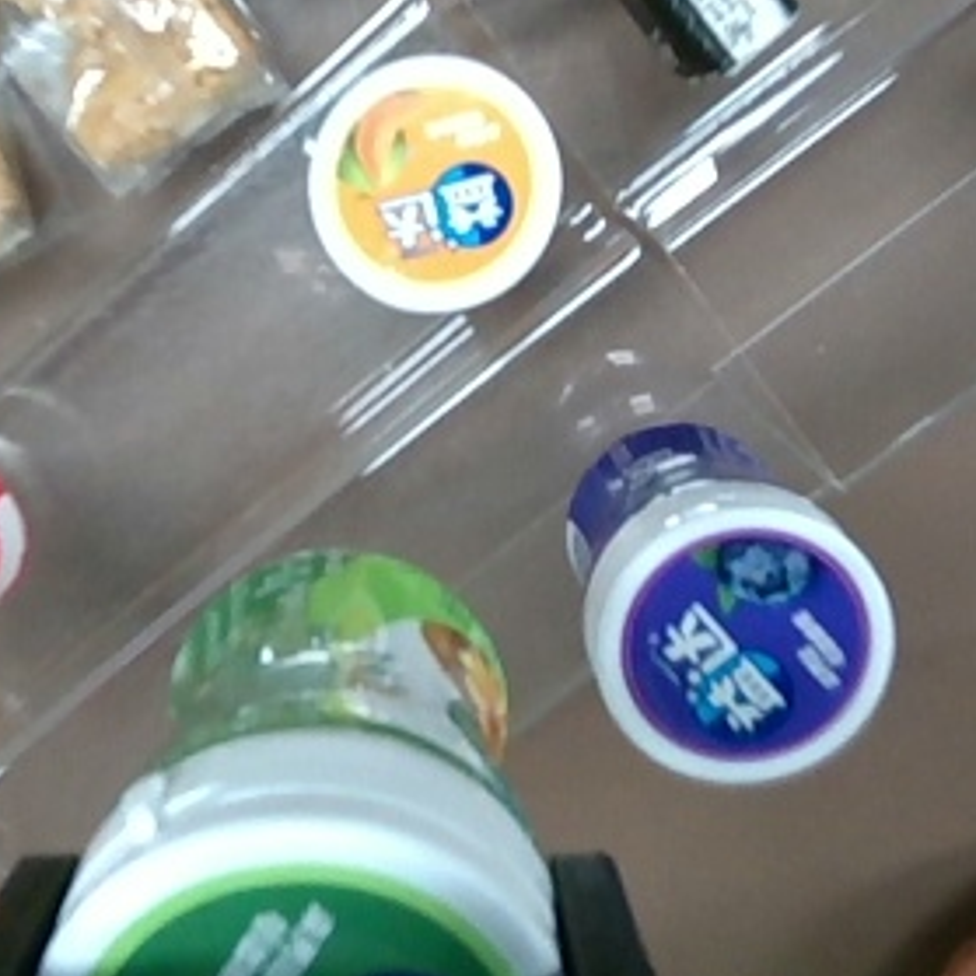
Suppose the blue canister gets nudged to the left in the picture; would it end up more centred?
yes
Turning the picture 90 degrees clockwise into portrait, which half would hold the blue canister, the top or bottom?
bottom
